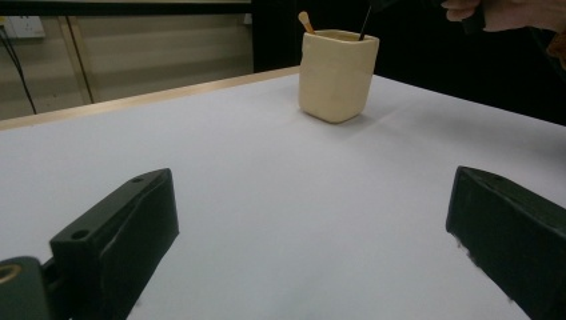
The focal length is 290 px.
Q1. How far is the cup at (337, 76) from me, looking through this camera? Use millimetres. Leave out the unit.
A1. 363

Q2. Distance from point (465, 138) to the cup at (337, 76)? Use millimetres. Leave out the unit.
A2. 200

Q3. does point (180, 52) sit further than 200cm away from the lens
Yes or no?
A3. No

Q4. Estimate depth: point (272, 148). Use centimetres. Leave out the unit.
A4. 33

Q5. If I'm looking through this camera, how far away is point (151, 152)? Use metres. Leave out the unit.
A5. 0.31

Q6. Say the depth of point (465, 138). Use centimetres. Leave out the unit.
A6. 39

